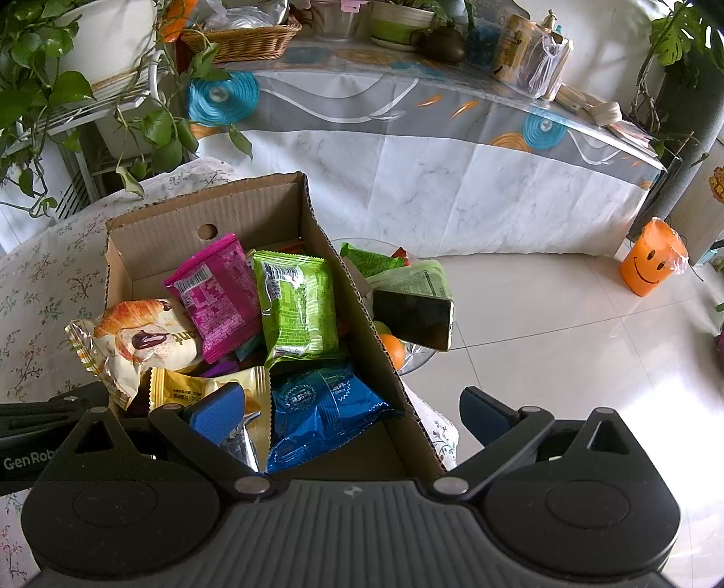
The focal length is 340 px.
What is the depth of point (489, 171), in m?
0.592
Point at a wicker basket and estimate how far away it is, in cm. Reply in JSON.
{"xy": [265, 41], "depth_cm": 38.0}
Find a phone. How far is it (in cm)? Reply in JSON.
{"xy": [421, 319], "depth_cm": 49.5}
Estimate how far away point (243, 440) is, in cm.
16.2
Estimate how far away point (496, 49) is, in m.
0.502
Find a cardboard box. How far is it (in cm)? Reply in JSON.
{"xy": [267, 211], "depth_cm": 30.7}
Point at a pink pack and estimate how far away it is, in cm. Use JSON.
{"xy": [215, 284], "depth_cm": 23.3}
